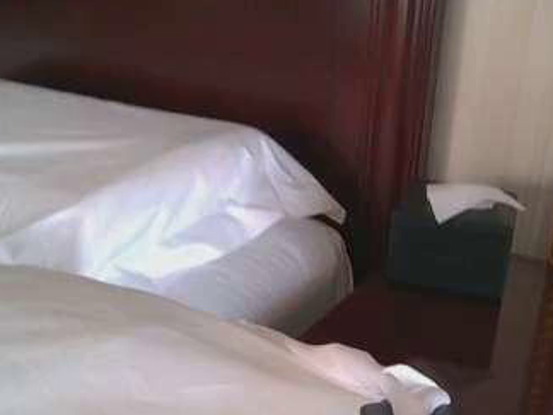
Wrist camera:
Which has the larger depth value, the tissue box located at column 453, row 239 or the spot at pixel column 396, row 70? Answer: the spot at pixel column 396, row 70
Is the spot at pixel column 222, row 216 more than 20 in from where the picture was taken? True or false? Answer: true
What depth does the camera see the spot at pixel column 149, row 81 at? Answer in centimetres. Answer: 109.4 cm
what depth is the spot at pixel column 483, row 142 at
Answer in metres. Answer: 0.911 m
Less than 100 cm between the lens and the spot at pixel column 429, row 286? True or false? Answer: true
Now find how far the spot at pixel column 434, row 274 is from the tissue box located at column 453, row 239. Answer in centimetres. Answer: 4.8 cm
